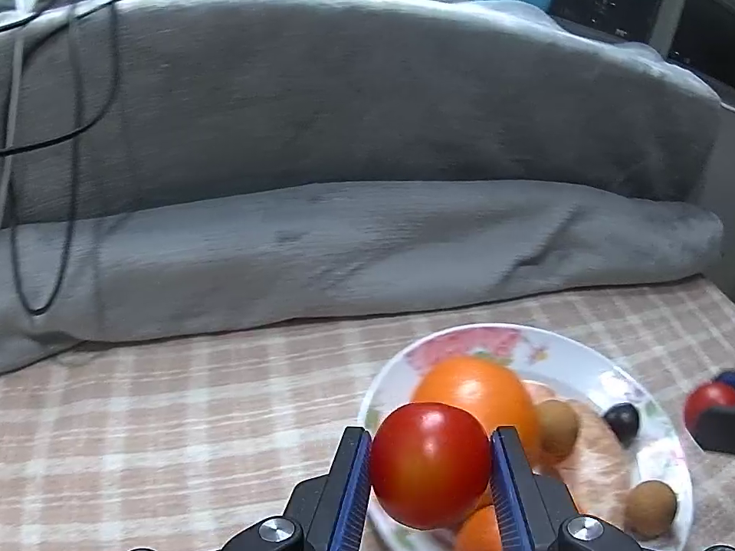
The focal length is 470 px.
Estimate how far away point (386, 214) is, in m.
0.310
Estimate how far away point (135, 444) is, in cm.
20.6
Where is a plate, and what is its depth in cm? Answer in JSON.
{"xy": [556, 361], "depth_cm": 28.5}
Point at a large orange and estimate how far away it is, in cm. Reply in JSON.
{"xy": [480, 385], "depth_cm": 20.1}
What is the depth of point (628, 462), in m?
0.225
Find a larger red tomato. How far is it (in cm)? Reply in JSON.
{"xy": [429, 461], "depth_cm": 10.7}
